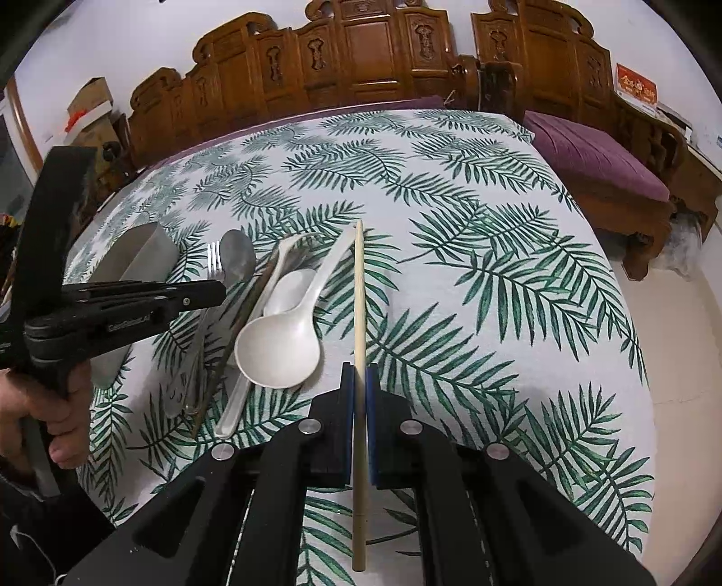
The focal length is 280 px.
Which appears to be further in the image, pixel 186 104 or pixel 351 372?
pixel 186 104

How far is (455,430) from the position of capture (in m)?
0.144

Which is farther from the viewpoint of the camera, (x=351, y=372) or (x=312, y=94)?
(x=312, y=94)

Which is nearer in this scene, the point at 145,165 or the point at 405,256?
the point at 405,256

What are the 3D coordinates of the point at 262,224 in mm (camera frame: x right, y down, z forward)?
(-114, -94, 303)

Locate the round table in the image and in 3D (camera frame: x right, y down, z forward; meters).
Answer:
(497, 271), at (0.113, -0.027, 0.208)

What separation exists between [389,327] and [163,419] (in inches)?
7.91

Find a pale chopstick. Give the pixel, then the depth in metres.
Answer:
(359,289), 0.147 metres

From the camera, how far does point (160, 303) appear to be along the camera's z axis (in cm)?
11.7

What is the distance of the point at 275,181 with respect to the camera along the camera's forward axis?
369 mm

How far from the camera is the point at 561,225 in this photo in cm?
22.9

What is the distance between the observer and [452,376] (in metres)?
0.165

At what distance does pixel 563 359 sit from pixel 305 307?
19.2 centimetres

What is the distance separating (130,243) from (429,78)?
3.978ft

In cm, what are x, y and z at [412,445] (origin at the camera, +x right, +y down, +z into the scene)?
(1.6, 4.2, 7.4)

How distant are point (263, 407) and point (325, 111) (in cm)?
123.0

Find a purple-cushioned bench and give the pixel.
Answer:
[596,158]

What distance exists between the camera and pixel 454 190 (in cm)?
28.2

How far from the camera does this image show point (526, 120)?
2.048 feet

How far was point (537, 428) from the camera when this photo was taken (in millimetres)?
132
